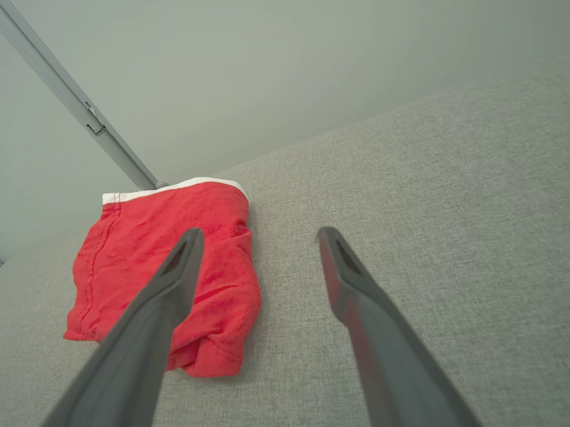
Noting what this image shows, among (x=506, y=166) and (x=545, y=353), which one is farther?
(x=506, y=166)

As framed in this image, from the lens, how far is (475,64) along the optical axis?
52.5 cm

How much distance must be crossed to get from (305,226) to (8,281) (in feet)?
1.701

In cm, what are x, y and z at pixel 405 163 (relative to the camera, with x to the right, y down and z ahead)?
(10.0, -4.1, 25.7)

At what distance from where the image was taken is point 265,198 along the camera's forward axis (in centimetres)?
29.7

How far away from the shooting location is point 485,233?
0.186 metres

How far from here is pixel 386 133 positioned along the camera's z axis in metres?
0.307

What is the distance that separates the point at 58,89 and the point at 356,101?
0.638m

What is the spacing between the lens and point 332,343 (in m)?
0.171

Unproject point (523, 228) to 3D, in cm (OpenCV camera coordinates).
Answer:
(13.6, 0.9, 18.0)

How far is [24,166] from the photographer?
726 mm

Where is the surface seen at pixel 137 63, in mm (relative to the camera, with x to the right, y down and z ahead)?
(-293, -300, 551)

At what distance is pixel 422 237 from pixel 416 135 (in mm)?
127

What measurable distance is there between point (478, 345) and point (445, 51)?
1.722 ft

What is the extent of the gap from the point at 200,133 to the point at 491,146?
21.95 inches

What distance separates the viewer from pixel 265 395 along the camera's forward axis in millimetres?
164

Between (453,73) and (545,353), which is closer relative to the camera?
(545,353)

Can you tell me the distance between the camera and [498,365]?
14.0 centimetres

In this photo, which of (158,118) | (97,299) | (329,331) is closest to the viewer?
(329,331)

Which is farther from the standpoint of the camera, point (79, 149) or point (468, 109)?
point (79, 149)

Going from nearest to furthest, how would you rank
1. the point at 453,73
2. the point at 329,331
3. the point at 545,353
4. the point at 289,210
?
the point at 545,353
the point at 329,331
the point at 289,210
the point at 453,73

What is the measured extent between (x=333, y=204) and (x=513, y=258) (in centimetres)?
12.0

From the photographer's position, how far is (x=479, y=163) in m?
0.227
